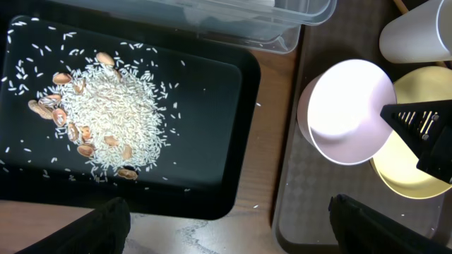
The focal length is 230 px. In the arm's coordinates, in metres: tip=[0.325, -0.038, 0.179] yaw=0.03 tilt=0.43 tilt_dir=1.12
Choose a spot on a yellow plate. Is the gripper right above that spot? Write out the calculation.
Yellow plate: pixel (424, 85)
Spot straight below the gripper: (195, 143)
Error right in the image: about 0.321 m
Error up in the image: about 0.077 m
Image right, in the arm's axes = (cos(yaw), sin(yaw)) = (cos(0.03), sin(0.03)) = (1.000, 0.030)
Image up, in the arm's axes = (-sin(yaw), cos(yaw)) = (-0.030, 1.000)
Move = error right * image right + error up * image up = 0.321 * (1.000, 0.030) + 0.077 * (-0.030, 1.000) = (0.319, 0.087) m
Target = tip + move = (0.325, -0.038) + (0.319, 0.087) = (0.644, 0.049) m
Distance to move = sqrt(0.319^2 + 0.087^2) = 0.331 m
Lined up (within 0.02 m)? 0.331 >= 0.02, so no
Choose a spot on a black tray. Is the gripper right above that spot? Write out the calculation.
Black tray: pixel (219, 76)
Spot straight below the gripper: (195, 143)
Error right in the image: about 0.028 m
Error up in the image: about 0.080 m
Image right, in the arm's axes = (cos(yaw), sin(yaw)) = (cos(0.03), sin(0.03)) = (1.000, 0.030)
Image up, in the arm's axes = (-sin(yaw), cos(yaw)) = (-0.030, 1.000)
Move = error right * image right + error up * image up = 0.028 * (1.000, 0.030) + 0.080 * (-0.030, 1.000) = (0.026, 0.081) m
Target = tip + move = (0.325, -0.038) + (0.026, 0.081) = (0.351, 0.043) m
Distance to move = sqrt(0.026^2 + 0.081^2) = 0.085 m
Lined up (within 0.02 m)? 0.085 >= 0.02, so no
